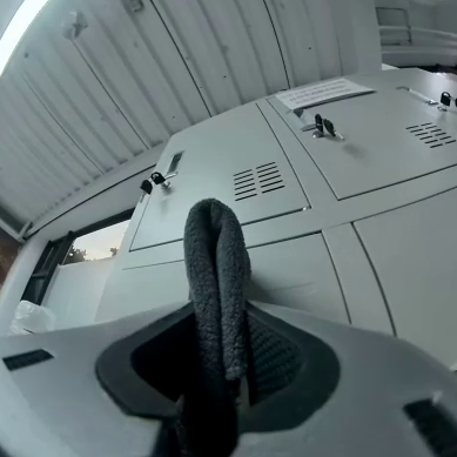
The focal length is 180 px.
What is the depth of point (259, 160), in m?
0.272
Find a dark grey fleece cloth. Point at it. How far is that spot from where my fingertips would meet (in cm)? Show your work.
Where the fingertips would meet: at (207, 296), depth ~ 10.7 cm
Dark grey fleece cloth: at (219, 267), depth ~ 10.1 cm
Ahead = object depth - fingertip depth = 10.1 - 10.7 = -0.6 cm
Right of the fingertips ~ 0.7 cm
Down from the fingertips ~ -2.1 cm
Straight-line distance = sqrt(ahead**2 + right**2 + down**2) = sqrt((-0.6)**2 + 0.7**2 + (-2.1)**2) = 2.3 cm
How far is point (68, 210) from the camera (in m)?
2.078
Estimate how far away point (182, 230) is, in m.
0.239
